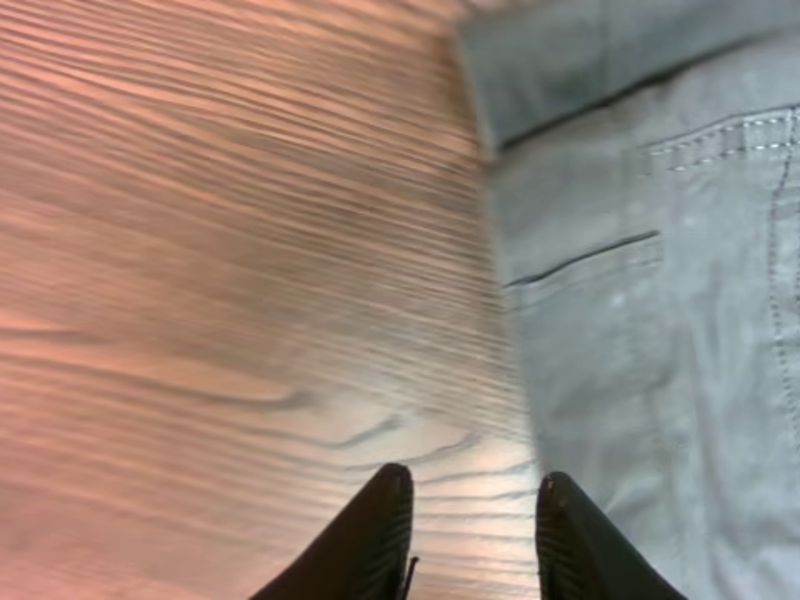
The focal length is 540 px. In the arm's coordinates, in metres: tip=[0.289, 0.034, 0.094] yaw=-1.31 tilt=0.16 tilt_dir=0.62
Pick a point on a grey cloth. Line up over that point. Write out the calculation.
Grey cloth: at (749, 210)
Where the gripper would land: (493, 308)
Gap right in the image ≈ 0.084 m
Gap up in the image ≈ 0.037 m
Image right, in the arm's axes = (cos(yaw), sin(yaw)) = (cos(-1.31), sin(-1.31)) = (0.258, -0.966)
Image up, in the arm's axes = (-sin(yaw), cos(yaw)) = (0.966, 0.258)
Move = gap right * image right + gap up * image up = 0.084 * (0.258, -0.966) + 0.037 * (0.966, 0.258) = (0.057, -0.072) m
Target = tip + move = (0.289, 0.034) + (0.057, -0.072) = (0.346, -0.038) m
Distance to move = sqrt(0.057^2 + (-0.072)^2) = 0.092 m
Lined up to begin with (within 0.02 m)? 0.092 >= 0.02, so no
